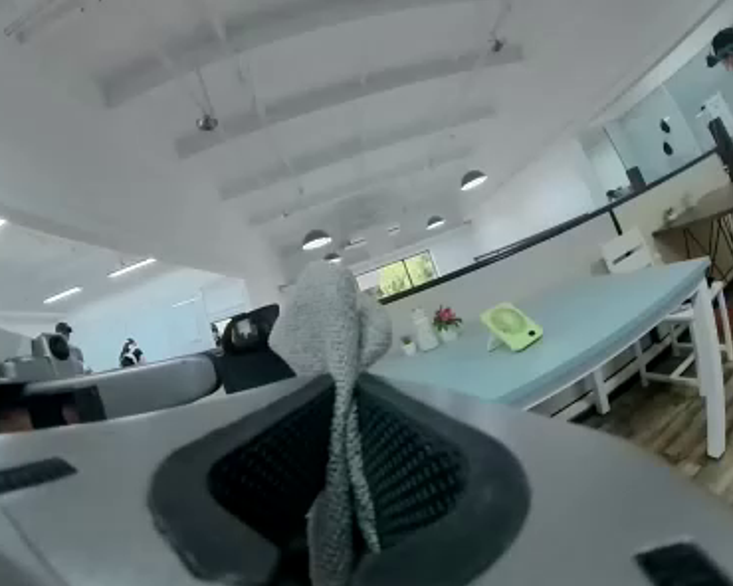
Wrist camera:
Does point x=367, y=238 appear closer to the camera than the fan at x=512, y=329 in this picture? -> no
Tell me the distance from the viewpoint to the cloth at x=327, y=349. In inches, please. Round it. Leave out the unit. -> 5
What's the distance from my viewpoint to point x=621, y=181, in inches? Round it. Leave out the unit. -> 165
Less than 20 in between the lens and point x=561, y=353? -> no
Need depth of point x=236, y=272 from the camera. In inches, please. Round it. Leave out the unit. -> 202
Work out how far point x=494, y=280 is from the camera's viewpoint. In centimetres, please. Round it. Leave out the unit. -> 144
